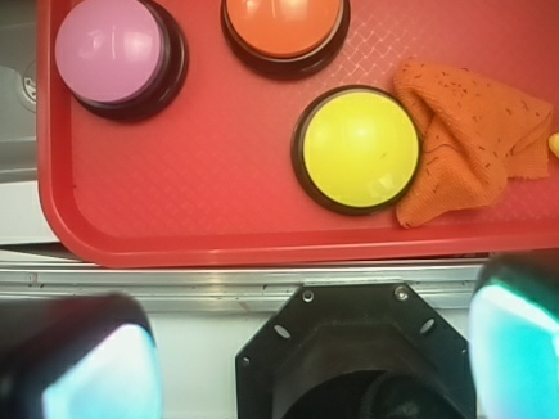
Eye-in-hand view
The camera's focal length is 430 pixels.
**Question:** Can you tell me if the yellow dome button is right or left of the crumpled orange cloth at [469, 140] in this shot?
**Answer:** left

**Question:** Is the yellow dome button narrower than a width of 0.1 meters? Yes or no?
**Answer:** yes

